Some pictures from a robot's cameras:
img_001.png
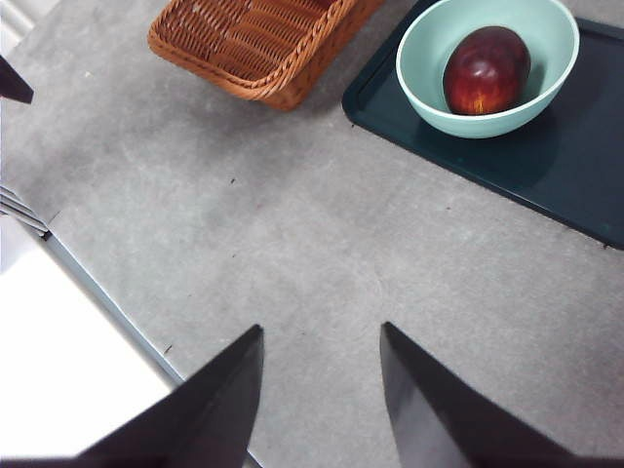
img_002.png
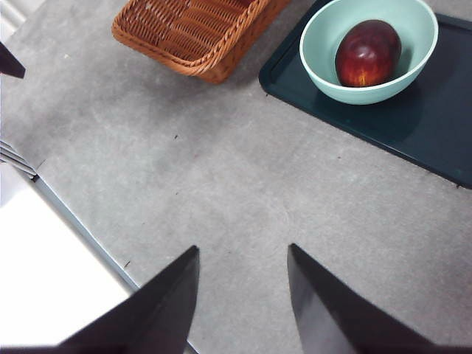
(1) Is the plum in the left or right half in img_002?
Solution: right
